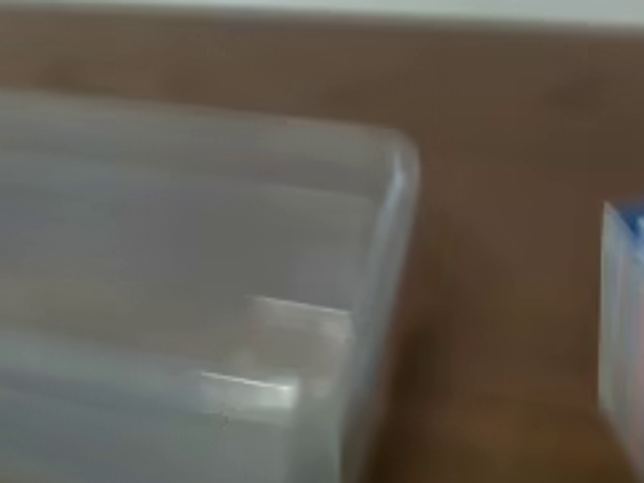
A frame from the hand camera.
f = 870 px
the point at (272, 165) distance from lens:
346 millimeters
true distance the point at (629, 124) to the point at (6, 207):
343 millimeters
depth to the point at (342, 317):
405 millimeters
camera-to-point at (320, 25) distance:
615 millimeters
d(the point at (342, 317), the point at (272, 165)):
92 millimeters
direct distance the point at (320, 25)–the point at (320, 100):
98 millimeters
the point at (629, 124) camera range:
503 millimeters
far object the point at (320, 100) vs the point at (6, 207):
The point at (320, 100)
